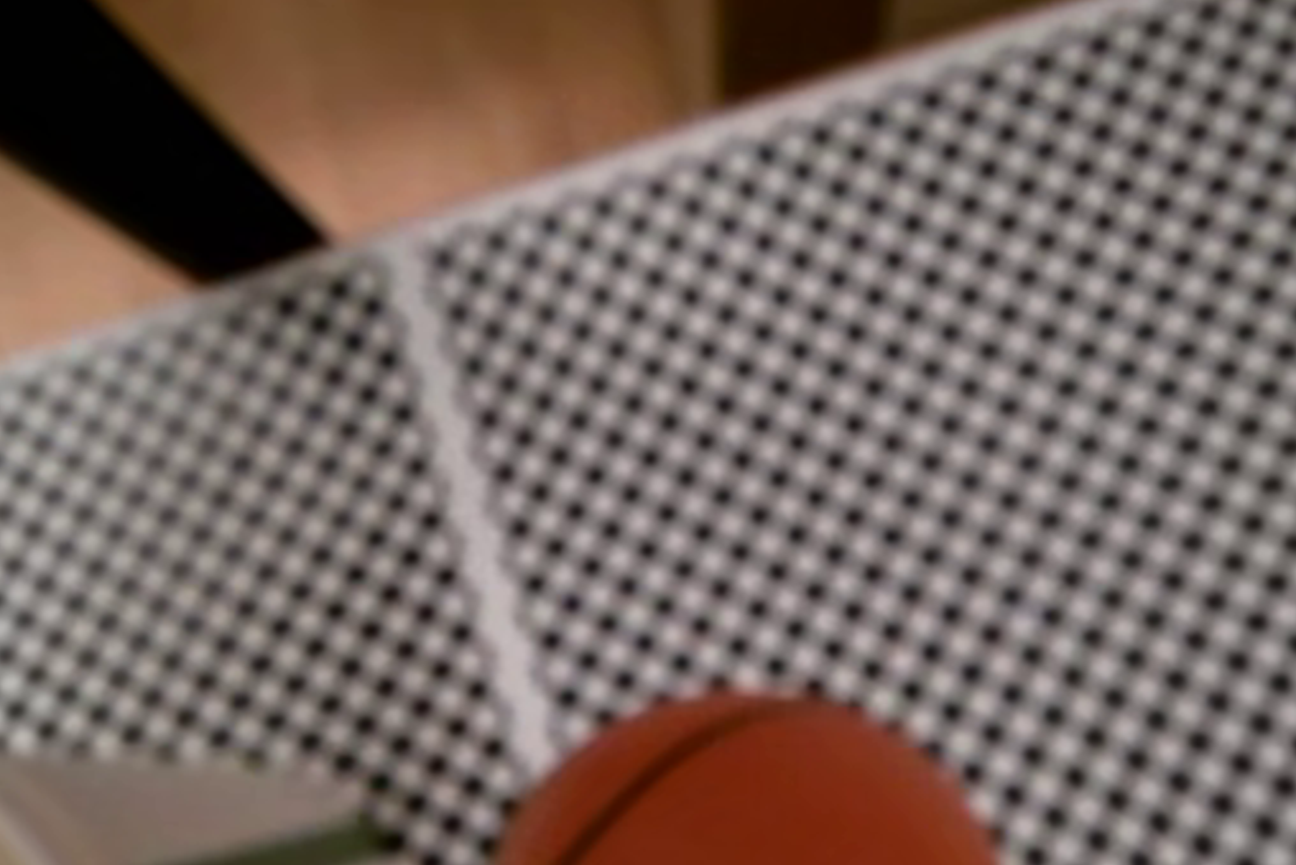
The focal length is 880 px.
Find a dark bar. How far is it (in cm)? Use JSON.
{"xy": [85, 110], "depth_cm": 15.8}
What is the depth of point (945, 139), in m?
0.197
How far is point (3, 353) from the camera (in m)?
0.762
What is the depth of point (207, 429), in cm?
20.3
